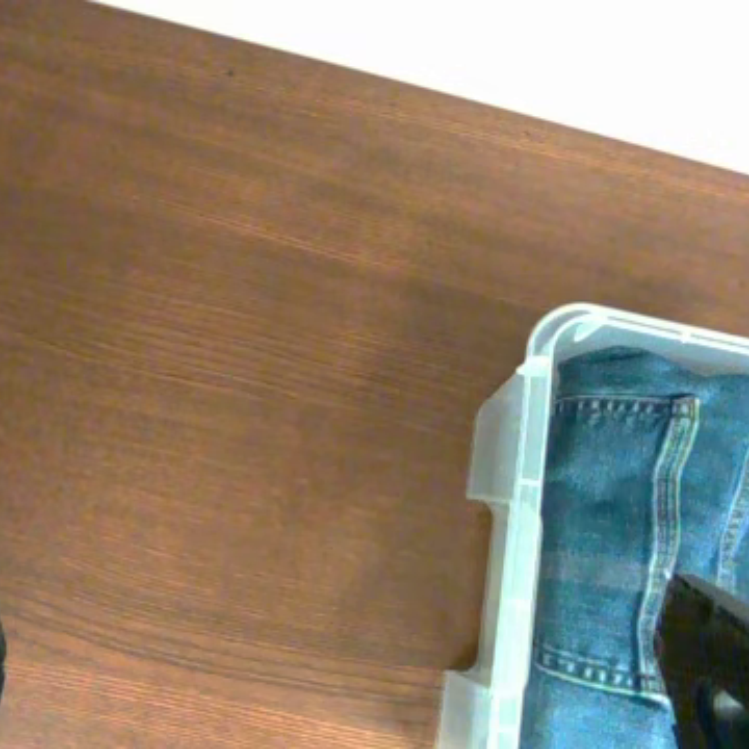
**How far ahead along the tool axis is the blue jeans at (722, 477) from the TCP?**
20.1 cm

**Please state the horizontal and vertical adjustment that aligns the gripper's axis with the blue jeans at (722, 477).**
Right by 18.9 cm, then down by 11.5 cm

